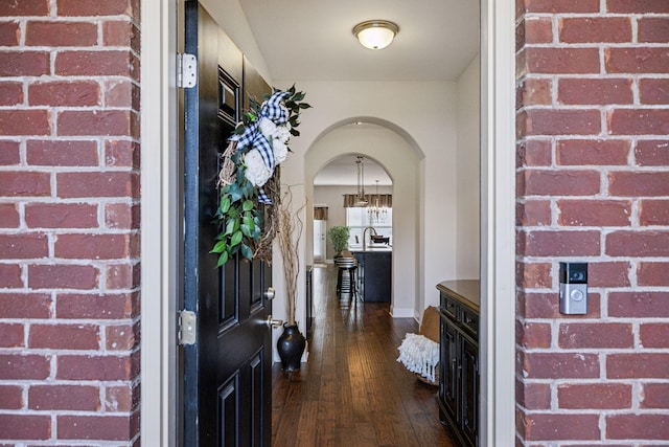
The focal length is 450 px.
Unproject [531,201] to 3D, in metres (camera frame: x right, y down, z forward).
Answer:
(0.48, -0.05, 1.10)

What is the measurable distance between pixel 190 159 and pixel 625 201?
1.16 m

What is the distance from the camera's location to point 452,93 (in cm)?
448

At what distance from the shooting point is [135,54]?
3.67 ft

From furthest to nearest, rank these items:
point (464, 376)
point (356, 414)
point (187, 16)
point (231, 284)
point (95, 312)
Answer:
point (356, 414) → point (464, 376) → point (231, 284) → point (187, 16) → point (95, 312)

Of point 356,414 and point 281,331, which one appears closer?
point 356,414

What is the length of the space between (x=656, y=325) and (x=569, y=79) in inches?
25.2

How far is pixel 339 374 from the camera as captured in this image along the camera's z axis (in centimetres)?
404

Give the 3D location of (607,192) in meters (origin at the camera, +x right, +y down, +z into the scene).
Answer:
(0.67, -0.08, 1.10)

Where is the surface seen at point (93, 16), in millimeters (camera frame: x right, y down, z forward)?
(-590, -507, 1098)

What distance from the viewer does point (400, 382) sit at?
3.81 m

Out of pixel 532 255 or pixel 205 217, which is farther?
pixel 205 217

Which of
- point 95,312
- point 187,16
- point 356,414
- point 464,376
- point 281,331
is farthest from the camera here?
point 281,331

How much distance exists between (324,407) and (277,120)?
2.47m

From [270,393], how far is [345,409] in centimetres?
133

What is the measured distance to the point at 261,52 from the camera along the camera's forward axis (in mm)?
3750

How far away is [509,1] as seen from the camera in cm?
116

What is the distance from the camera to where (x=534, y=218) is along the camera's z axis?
1103 mm

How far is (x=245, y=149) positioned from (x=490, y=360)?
37.7 inches

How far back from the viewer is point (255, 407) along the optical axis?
6.07 ft

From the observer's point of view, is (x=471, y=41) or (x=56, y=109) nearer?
(x=56, y=109)

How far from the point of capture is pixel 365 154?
645 cm

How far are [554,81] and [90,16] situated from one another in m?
1.15
